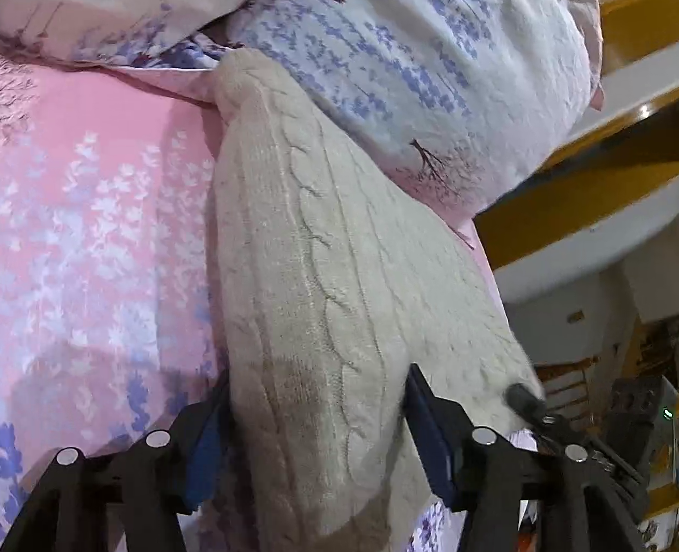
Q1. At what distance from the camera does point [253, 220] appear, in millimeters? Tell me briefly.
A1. Approximately 111 mm.

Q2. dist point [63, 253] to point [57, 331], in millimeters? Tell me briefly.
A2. Roughly 27 mm.

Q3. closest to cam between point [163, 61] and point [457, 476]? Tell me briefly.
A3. Point [457, 476], it seems.

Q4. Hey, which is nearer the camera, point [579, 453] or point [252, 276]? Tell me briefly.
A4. Point [579, 453].

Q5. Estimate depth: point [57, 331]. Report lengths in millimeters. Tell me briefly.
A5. Somewhere near 71 mm.

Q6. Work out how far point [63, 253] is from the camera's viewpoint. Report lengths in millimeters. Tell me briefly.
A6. 81 mm, roughly.

